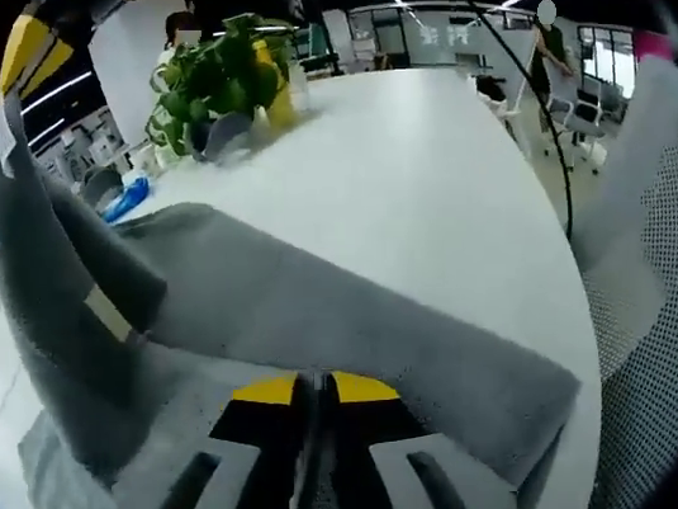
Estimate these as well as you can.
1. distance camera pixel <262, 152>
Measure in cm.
The depth is 43.8 centimeters.
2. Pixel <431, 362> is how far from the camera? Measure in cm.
12.0 centimeters.
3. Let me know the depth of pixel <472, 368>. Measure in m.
Somewhere near 0.113 meters.
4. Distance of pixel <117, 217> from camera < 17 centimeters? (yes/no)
No.
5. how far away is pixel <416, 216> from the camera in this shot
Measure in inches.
About 8.7 inches from the camera.
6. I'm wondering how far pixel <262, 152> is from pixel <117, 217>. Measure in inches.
~13.1 inches
